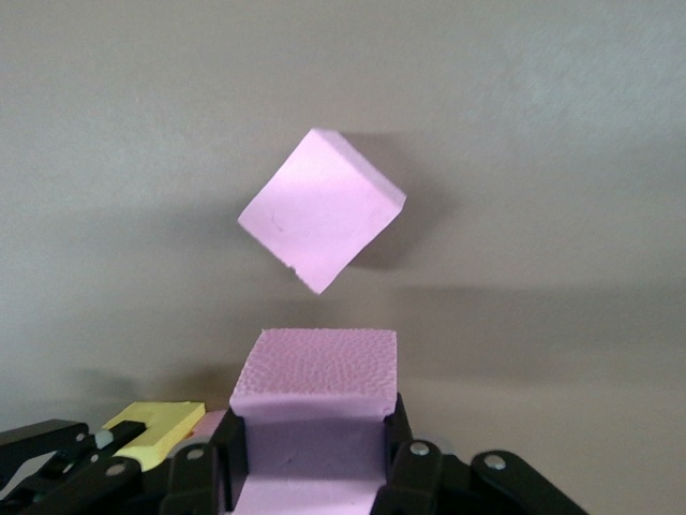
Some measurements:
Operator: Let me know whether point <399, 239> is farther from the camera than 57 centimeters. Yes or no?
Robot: No.
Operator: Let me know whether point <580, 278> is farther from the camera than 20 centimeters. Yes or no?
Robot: Yes.
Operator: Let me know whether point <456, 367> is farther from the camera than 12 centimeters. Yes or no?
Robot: Yes.
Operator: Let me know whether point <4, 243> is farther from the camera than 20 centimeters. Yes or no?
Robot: Yes.
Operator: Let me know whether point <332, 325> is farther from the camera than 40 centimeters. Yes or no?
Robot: No.
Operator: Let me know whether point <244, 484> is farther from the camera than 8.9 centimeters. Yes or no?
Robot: Yes.
